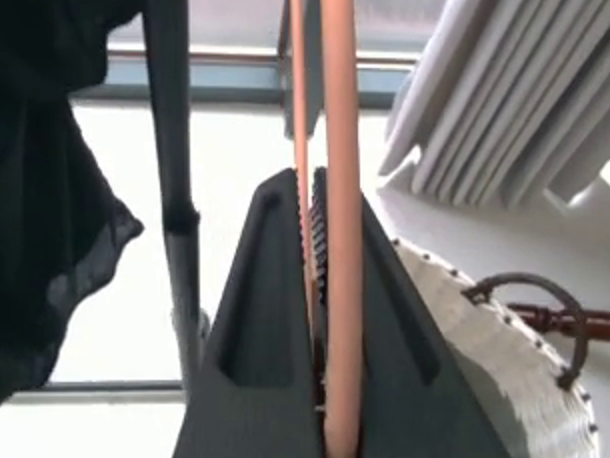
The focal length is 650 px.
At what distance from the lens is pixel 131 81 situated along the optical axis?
48.11 inches

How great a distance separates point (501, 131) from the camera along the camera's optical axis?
119.6 centimetres

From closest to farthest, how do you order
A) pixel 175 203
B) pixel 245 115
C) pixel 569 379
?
1. pixel 175 203
2. pixel 569 379
3. pixel 245 115

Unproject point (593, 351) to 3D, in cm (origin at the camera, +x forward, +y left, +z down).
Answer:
(133.0, -55.9, 23.6)

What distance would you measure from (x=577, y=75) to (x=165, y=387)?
0.873 metres

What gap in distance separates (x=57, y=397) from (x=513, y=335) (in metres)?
0.730

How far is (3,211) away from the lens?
50.6 cm

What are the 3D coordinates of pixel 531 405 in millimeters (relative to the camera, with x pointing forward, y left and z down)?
(854, -282, 221)

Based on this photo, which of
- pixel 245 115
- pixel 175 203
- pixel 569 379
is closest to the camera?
pixel 175 203

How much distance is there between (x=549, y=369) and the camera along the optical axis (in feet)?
2.613

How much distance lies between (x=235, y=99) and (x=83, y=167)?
0.734 m

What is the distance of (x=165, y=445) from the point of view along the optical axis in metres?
1.068

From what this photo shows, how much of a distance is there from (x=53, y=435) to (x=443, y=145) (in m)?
0.867

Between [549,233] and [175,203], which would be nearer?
[175,203]

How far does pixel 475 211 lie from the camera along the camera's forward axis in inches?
55.84

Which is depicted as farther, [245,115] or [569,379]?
[245,115]

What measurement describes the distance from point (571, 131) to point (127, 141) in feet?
2.729

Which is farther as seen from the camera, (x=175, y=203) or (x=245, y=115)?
(x=245, y=115)

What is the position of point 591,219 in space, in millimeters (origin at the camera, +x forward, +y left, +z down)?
(1454, -611, -24)

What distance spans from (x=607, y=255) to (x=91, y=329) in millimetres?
1055

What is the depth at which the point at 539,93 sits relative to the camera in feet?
3.689

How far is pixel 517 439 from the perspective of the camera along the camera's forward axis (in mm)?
894

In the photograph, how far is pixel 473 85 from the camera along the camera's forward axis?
111.6 cm
